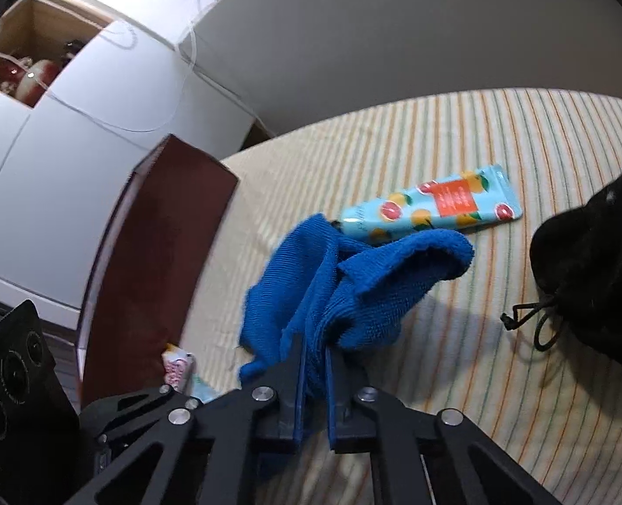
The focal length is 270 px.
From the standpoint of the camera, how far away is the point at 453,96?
159 millimetres

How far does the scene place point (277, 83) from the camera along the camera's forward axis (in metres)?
0.532

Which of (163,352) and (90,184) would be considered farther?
(90,184)

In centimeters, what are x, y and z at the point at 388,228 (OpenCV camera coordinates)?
(4.0, -1.3, 13.5)

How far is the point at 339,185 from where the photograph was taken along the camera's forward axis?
19.4 centimetres

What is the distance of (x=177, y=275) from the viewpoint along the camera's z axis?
248 mm

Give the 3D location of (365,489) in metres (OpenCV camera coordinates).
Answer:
(0.029, 0.123, 0.099)

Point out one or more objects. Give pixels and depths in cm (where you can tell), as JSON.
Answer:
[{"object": "striped sheet", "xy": [466, 361], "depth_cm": 10.1}, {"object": "fruit tube", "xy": [436, 206], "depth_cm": 12.8}, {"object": "blue towel", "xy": [348, 291], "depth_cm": 9.8}, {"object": "black pouch", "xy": [611, 274]}]

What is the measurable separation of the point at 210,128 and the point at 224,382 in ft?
1.912

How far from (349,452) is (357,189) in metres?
0.159

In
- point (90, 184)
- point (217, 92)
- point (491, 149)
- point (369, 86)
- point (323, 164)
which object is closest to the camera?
point (491, 149)

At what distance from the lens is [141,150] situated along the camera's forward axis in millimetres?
454

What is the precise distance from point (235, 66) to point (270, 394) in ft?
2.166

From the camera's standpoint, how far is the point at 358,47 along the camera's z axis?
391mm

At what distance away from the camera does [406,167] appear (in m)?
0.163

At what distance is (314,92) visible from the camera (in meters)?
0.536

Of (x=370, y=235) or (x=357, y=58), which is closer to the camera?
(x=370, y=235)

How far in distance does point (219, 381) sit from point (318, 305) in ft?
0.458
